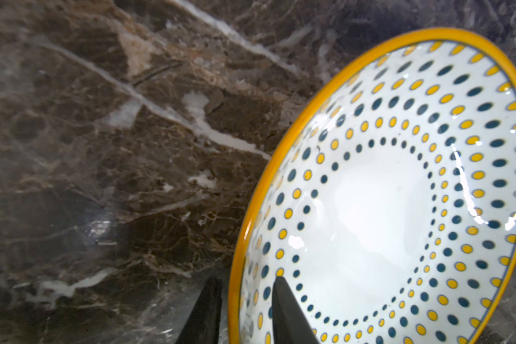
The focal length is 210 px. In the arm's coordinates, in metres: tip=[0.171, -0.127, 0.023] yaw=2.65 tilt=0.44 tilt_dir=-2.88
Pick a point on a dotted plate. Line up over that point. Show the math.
Dotted plate: at (387, 228)
Where the gripper would land: (243, 293)
Gap right in the picture ~ 0.104 m
Gap up in the picture ~ 0.008 m
Picture right, in the arm's axes = (cos(yaw), sin(yaw)) = (cos(2.65), sin(2.65)) = (-0.882, 0.472)
Picture up, in the arm's axes = (-sin(yaw), cos(yaw)) = (-0.472, -0.882)
Move = gap right * picture right + gap up * picture up = 0.104 * (-0.882, 0.472) + 0.008 * (-0.472, -0.882) = (-0.096, 0.042) m
Goal = tip + move = (0.171, -0.127) + (-0.096, 0.042) = (0.075, -0.085) m
Length of the move = sqrt((-0.096)**2 + 0.042**2) = 0.105 m
Lined up already (within 0.02 m)? 0.105 >= 0.02, so no
